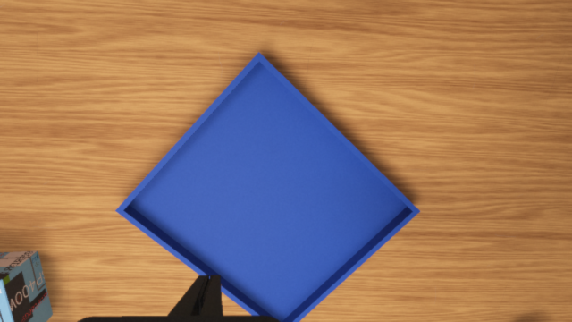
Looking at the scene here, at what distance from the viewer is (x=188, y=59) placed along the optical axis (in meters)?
0.311

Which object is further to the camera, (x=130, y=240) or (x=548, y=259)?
(x=548, y=259)

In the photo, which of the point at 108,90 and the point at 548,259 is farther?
the point at 548,259

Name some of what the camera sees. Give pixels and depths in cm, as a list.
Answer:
- tray [268, 199]: 34.6 cm

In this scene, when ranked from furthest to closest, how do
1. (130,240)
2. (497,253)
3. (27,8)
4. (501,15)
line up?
(497,253) > (130,240) > (501,15) > (27,8)

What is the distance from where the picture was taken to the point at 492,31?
0.318 m

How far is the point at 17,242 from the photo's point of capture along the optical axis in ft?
1.139

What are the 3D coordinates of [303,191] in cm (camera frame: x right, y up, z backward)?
(1.7, -3.0, -34.6)

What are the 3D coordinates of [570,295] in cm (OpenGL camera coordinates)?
(31.9, -15.1, -39.8)

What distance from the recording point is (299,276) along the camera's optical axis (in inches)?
14.57

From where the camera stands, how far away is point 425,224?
14.39 inches

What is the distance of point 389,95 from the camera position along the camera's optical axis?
329mm

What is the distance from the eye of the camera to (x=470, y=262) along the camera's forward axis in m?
0.380

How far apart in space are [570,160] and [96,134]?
1.503 feet

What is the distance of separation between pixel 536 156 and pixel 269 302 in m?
0.308

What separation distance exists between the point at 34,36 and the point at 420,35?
332mm

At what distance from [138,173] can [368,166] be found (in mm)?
215

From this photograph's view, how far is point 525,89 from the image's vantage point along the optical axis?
0.334m
